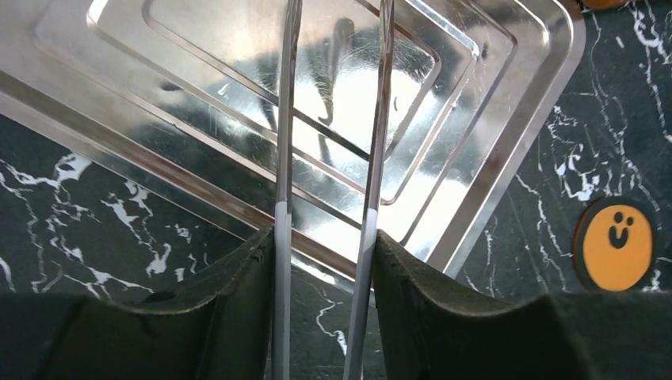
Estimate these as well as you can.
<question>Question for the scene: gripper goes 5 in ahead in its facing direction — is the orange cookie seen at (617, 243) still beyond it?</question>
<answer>no</answer>
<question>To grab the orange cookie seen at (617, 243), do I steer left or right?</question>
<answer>right</answer>
